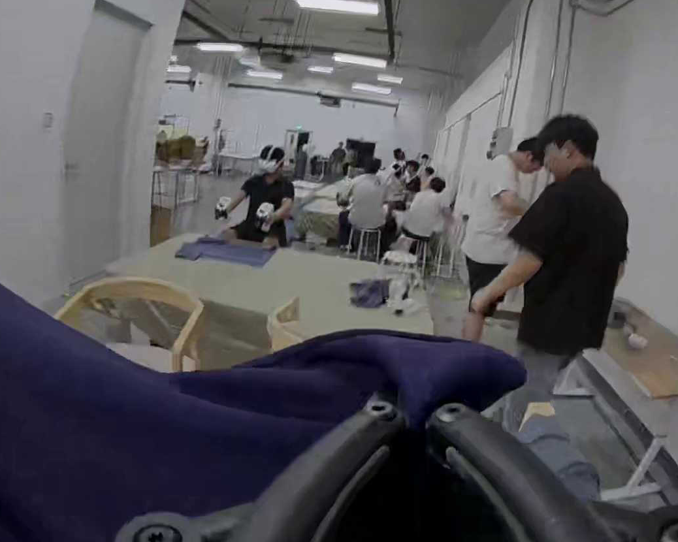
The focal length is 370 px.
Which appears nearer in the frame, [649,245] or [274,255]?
[649,245]

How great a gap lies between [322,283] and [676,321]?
2143mm

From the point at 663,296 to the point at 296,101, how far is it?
263.95 inches

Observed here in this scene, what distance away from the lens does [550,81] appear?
263.5 cm

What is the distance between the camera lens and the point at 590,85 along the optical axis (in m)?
2.442

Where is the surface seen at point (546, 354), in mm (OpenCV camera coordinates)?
(864, 385, 1398)

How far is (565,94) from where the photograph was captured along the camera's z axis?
103.76 inches

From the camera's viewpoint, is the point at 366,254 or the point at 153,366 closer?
the point at 153,366

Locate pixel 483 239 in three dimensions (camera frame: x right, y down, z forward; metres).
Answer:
(0.927, -0.197, 2.271)

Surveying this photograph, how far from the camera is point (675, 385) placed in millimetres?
1002

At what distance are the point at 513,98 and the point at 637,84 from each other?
1.267 meters

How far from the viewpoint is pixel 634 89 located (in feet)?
5.981

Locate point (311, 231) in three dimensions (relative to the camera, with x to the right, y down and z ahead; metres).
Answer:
(-0.374, -0.528, 5.053)

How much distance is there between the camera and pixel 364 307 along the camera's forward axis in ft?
7.125

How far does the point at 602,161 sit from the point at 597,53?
107.7 cm

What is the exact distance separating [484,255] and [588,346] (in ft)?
3.492

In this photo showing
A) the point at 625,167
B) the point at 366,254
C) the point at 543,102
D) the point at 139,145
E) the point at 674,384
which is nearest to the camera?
the point at 674,384

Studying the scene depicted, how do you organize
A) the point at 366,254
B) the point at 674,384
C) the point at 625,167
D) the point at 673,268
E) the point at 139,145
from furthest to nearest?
the point at 366,254 → the point at 139,145 → the point at 625,167 → the point at 673,268 → the point at 674,384

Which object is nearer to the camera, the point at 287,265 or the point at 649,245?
the point at 649,245

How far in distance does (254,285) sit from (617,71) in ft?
10.119

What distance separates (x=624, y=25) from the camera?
6.035 feet

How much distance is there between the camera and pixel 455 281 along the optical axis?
14.534 ft

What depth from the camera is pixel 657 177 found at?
5.370ft
